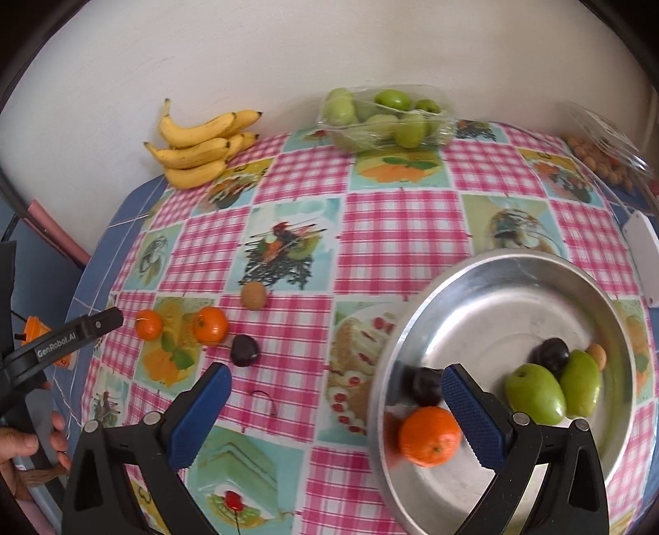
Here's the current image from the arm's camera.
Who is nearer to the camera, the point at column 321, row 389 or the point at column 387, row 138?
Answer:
point at column 321, row 389
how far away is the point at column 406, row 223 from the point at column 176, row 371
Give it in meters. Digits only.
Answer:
0.284
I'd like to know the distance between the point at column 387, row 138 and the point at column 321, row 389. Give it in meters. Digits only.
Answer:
0.295
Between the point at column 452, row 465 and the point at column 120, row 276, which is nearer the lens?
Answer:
point at column 452, row 465
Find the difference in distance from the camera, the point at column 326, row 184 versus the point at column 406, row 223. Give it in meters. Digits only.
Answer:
0.051
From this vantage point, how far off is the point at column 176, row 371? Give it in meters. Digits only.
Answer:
0.223
